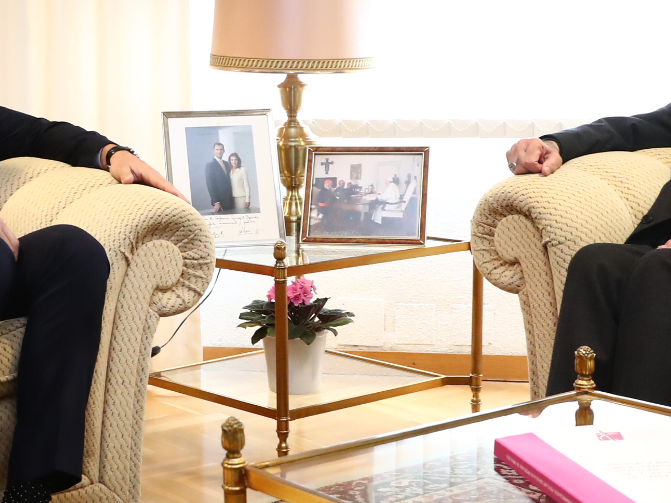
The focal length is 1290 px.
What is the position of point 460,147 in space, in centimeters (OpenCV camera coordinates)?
(39, -32, 399)

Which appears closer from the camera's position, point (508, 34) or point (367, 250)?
point (367, 250)

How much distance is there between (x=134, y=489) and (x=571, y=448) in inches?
45.9

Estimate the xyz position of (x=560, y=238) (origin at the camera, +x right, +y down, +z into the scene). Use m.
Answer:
(0.43, -0.03, 2.46)

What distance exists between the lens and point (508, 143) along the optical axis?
397cm

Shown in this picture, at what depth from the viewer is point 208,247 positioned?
8.43ft

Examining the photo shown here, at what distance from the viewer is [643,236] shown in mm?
2602

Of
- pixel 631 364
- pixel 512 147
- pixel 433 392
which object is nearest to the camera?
pixel 631 364

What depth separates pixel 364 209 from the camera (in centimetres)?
324

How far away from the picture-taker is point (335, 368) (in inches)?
135

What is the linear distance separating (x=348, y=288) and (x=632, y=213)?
5.02 ft

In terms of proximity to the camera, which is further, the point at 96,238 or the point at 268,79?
the point at 268,79

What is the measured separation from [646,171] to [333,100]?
1.40 metres

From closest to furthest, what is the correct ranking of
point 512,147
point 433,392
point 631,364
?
1. point 631,364
2. point 512,147
3. point 433,392

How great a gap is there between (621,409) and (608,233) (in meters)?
0.75

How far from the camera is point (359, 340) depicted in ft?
13.4

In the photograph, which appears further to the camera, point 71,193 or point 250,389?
point 250,389

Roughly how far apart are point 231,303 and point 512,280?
1.65 metres

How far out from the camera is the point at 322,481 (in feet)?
4.93

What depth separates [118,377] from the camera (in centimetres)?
244

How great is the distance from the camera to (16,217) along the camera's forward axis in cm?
257

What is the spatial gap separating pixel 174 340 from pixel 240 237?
2.39 feet

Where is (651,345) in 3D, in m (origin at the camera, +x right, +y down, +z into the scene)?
(0.53, 0.16, 2.20)
